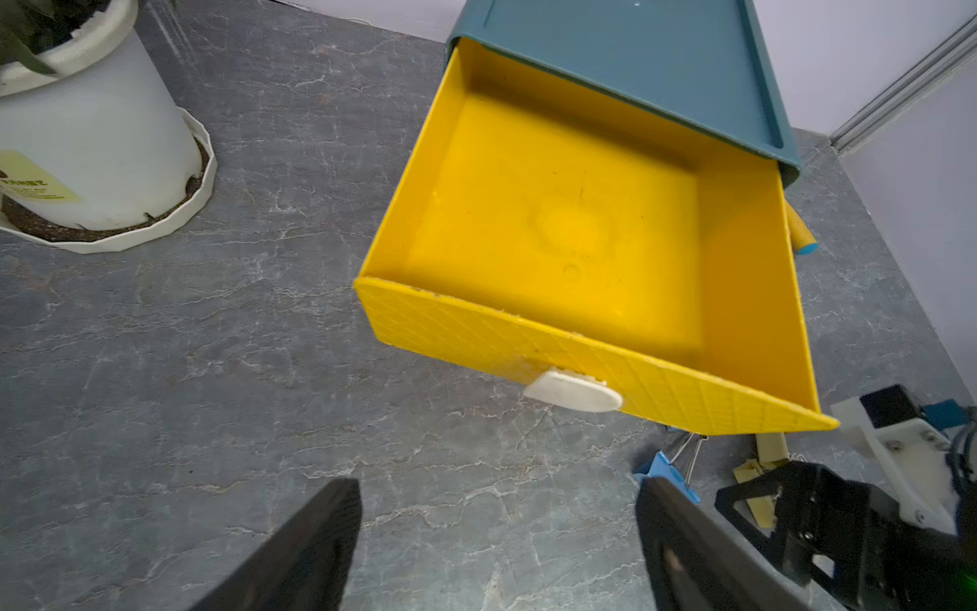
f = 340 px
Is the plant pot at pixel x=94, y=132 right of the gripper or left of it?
left
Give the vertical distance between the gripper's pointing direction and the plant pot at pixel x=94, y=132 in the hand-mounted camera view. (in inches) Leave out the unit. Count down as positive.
-3.1
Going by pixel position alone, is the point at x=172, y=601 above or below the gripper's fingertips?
below
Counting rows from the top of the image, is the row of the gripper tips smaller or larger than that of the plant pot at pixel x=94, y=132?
larger
